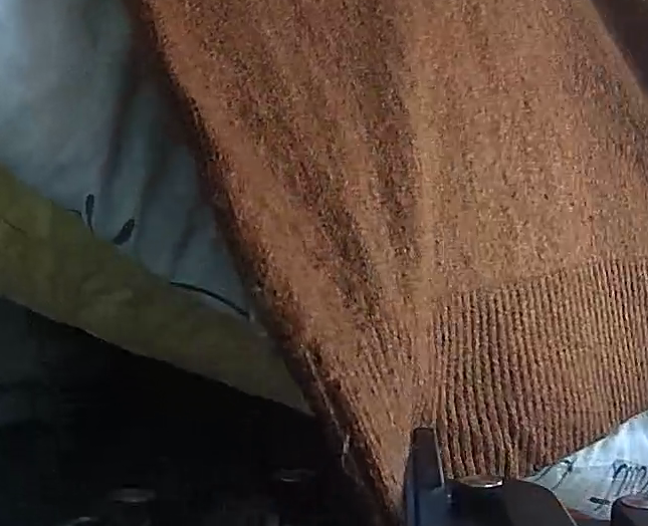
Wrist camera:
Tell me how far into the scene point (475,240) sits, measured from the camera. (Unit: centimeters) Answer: 18.7 cm
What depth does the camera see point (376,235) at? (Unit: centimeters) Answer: 13.6 cm
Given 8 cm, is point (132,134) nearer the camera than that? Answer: Nope
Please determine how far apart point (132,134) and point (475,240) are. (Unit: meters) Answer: 0.095 m
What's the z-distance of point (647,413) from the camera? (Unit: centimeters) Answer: 26.8 cm
